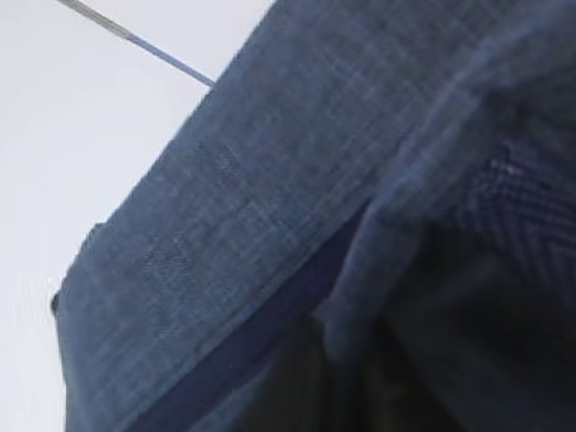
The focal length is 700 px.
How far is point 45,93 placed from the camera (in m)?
0.34

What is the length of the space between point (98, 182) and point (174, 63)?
71mm

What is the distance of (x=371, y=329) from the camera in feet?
0.36

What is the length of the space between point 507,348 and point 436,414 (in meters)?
0.04

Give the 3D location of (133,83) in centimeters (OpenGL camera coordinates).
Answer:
(-7.6, 6.6, -35.3)

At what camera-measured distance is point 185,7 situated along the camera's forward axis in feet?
1.15

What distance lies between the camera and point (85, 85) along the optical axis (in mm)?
345

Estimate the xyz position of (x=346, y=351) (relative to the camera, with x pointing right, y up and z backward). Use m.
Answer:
(0.009, -0.020, -0.103)

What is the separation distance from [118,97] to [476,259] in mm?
268

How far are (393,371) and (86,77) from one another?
0.28m

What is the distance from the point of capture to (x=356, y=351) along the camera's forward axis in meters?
0.10

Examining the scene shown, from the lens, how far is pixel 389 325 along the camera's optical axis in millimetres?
114

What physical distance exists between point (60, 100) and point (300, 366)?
0.913 feet

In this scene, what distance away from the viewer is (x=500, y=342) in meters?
0.12

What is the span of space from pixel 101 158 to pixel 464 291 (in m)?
0.27

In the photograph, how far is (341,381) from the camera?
3.94 inches

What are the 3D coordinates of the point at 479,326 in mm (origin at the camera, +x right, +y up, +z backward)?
(33, -19, -123)

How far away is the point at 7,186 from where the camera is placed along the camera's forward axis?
1.136 ft
